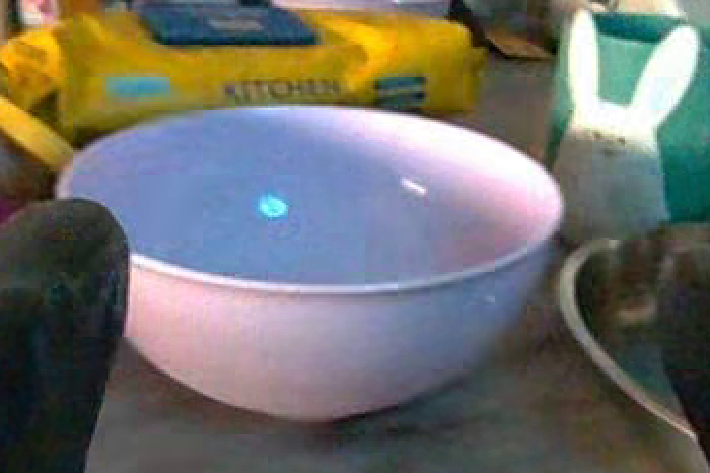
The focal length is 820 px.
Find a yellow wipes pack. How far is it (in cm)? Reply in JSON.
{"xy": [92, 74], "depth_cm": 38.2}
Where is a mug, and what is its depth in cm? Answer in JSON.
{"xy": [654, 94], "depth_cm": 29.9}
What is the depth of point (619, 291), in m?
0.277
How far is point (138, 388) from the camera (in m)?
0.241
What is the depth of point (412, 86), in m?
0.442
